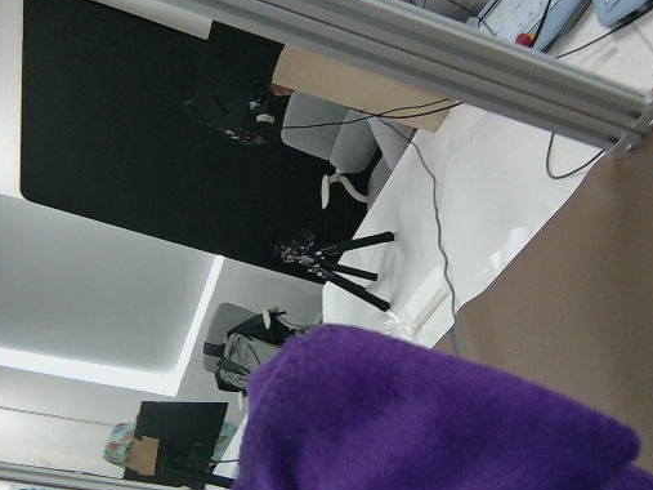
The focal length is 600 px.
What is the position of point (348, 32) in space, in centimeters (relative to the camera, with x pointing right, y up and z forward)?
(1.9, 18.9, 53.3)

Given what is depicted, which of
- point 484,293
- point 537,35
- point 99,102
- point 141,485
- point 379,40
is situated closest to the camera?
point 379,40

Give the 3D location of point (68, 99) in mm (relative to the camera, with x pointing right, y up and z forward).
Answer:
(-1182, 666, 2693)

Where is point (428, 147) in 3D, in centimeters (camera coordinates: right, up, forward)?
(23.9, 22.9, 141.3)

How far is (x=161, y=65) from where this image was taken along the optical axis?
8.479 feet

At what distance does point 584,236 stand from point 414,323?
59.9 cm

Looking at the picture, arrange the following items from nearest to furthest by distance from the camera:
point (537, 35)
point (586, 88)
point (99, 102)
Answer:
point (586, 88), point (537, 35), point (99, 102)

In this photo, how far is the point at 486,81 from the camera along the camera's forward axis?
1.876 ft

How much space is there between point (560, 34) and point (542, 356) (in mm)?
568

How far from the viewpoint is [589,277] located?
66.0 centimetres

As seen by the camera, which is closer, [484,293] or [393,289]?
[484,293]

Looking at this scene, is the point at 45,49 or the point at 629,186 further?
the point at 45,49

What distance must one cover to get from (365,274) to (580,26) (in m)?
0.74

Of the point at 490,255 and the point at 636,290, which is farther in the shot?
the point at 490,255

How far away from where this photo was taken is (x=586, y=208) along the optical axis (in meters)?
0.69

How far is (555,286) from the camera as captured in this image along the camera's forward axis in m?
0.71

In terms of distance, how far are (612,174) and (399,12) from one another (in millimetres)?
309

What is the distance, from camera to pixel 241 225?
3.21 metres

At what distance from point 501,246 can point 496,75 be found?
1.639 feet

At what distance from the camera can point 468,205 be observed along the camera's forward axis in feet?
3.83

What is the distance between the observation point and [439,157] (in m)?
1.34

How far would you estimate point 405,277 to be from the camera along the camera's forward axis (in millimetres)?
1366

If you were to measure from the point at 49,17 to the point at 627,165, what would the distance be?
2.47 meters
